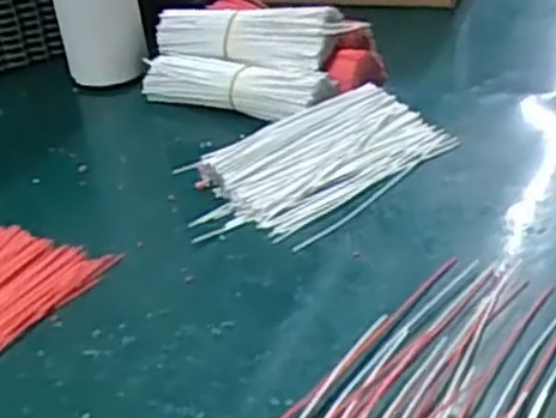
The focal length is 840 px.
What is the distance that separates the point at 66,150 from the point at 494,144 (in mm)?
291

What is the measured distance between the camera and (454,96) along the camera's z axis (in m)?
0.585

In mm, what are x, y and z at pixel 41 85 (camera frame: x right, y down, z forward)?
(-192, -100, 680)

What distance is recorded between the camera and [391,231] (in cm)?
46.4

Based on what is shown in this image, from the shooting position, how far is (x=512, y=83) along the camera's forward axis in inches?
23.37

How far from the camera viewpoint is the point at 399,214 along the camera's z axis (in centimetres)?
47.6

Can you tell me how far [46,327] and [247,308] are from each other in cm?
10.1

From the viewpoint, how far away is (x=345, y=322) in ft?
1.323

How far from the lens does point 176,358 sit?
398 millimetres

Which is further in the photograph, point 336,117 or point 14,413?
point 336,117

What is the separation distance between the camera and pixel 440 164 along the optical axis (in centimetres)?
52.2

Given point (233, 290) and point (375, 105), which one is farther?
point (375, 105)

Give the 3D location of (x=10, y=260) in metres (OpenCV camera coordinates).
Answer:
(-0.146, 0.028, 0.463)

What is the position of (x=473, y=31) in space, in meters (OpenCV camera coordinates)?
(0.167, -0.151, 0.701)

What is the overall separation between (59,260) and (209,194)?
0.103 meters

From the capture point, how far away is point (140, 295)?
441 millimetres

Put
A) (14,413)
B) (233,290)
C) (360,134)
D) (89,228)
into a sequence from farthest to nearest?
(360,134)
(89,228)
(233,290)
(14,413)

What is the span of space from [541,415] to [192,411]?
0.146m

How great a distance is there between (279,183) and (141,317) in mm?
129

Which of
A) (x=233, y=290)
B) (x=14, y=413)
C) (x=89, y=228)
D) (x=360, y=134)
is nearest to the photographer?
(x=14, y=413)

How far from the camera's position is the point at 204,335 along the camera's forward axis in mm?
409

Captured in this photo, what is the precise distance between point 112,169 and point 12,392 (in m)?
0.197

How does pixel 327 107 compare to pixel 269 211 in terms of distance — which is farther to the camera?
pixel 327 107
